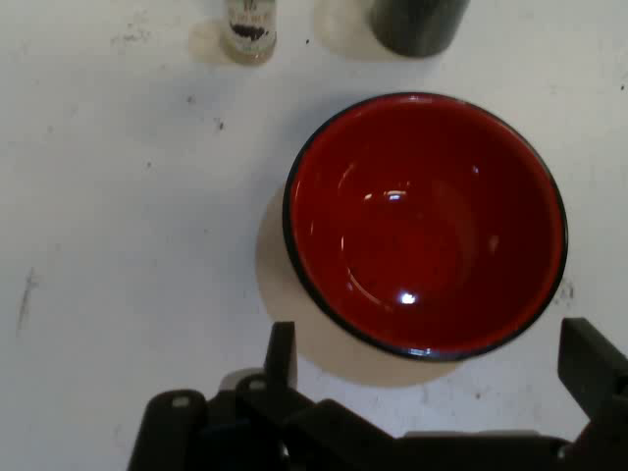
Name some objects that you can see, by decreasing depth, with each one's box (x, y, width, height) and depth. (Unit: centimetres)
- dark gray cup: [371, 0, 98, 57]; 41.0 cm
- small glass bottle: [226, 0, 51, 64]; 38.8 cm
- red bowl: [284, 93, 283, 267]; 38.5 cm

